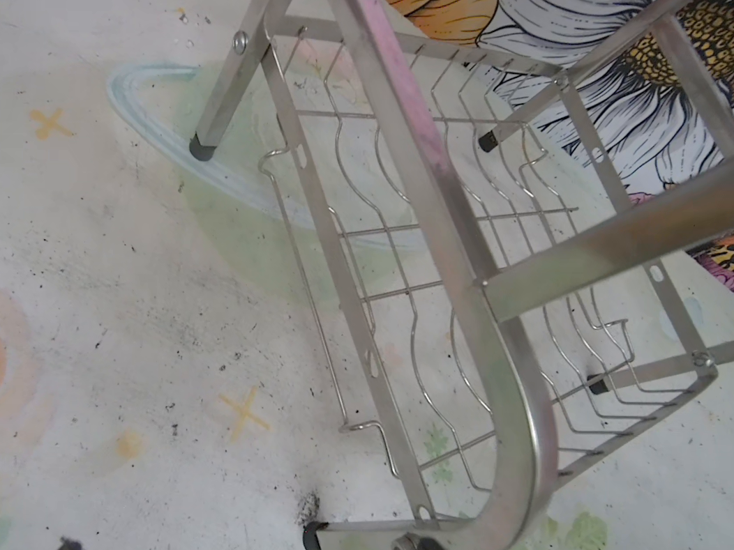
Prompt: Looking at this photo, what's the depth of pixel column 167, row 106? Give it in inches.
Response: It's about 11.2 in away.

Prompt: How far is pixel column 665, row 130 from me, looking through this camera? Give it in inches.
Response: About 23.4 in from the camera.

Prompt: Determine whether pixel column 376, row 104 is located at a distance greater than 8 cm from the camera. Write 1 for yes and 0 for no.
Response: 1

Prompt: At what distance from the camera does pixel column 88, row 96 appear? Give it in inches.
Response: Maybe 9.9 in.

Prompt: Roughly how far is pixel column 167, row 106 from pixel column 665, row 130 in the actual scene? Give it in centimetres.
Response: I'd say 53.0 cm.

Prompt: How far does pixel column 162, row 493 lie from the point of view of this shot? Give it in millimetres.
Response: It's about 198 mm away.

